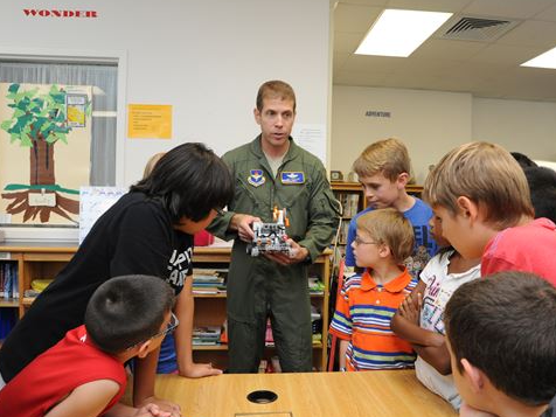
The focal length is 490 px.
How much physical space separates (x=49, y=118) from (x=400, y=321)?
120 inches

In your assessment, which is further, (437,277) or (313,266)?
(313,266)

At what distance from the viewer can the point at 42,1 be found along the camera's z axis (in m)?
3.43

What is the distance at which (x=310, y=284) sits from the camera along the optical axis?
10.6 ft

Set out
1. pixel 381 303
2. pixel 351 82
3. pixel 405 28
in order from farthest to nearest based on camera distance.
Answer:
pixel 351 82 > pixel 405 28 > pixel 381 303

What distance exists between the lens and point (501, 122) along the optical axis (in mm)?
7548

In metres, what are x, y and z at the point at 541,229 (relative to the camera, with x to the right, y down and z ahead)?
(0.56, 0.04, 1.00)

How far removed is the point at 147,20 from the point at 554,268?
3.22 meters

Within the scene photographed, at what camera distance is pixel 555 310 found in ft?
2.53

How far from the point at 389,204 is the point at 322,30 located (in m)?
1.82

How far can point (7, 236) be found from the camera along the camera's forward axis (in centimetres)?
353

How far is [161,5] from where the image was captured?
3.44 m

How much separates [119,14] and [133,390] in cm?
288

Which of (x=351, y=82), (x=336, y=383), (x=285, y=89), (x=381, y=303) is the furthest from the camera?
(x=351, y=82)

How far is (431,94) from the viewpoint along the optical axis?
712cm

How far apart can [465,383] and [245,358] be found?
1.48 meters

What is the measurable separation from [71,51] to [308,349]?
2.61 metres

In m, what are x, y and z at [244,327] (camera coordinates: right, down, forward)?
(-0.15, 0.54, 2.23)

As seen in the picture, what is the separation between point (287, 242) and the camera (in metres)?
2.05

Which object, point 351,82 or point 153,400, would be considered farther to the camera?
point 351,82

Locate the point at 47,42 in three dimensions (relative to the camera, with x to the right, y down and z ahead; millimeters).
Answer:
(-1573, -1133, 3456)

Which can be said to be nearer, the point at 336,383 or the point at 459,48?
the point at 336,383

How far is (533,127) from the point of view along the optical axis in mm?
7602
